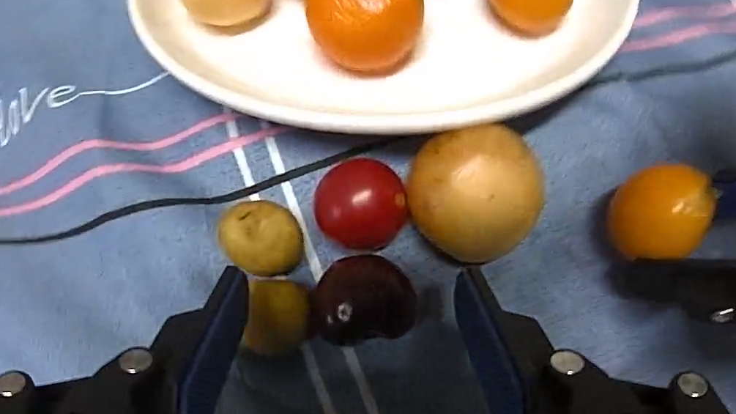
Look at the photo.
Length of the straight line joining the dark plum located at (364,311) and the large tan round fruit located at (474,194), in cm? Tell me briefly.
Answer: Approximately 4.8 centimeters.
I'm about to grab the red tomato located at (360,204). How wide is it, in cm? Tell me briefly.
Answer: Looks like 3.1 centimeters.
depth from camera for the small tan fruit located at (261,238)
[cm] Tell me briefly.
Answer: The small tan fruit located at (261,238) sits about 14.0 centimeters away.
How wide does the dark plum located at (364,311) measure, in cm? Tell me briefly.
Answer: Something like 3.3 centimeters.
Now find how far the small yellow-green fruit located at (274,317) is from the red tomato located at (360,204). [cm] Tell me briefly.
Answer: My estimate is 4.4 centimeters.
